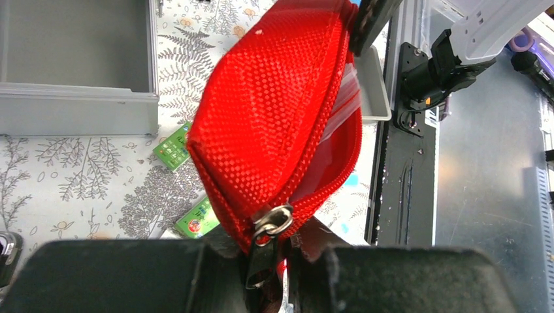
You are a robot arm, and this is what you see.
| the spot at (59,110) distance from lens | 24.9 centimetres |
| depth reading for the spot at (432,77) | 48.9 centimetres |
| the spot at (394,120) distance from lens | 51.7 centimetres |
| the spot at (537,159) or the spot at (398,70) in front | the spot at (398,70) |
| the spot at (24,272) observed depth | 3.2 centimetres |
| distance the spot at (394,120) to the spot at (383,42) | 17.5 centimetres |
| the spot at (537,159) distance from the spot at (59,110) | 95.4 centimetres |
